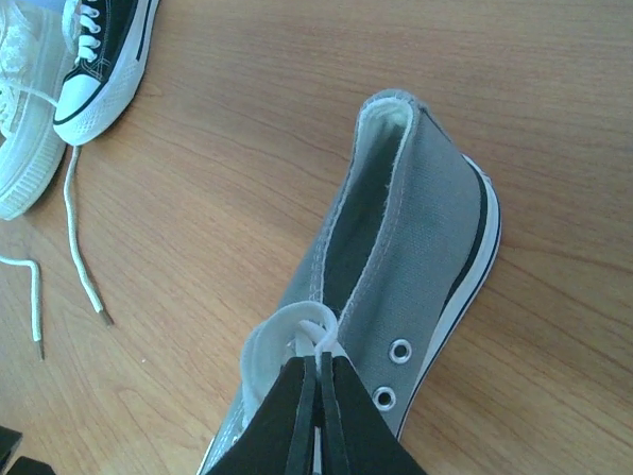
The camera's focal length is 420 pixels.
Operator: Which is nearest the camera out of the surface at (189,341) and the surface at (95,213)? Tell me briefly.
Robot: The surface at (189,341) is nearer the lens.
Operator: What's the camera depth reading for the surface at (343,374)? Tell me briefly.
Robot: That's 7.9 centimeters.
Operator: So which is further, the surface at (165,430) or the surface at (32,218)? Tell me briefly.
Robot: I think the surface at (32,218).
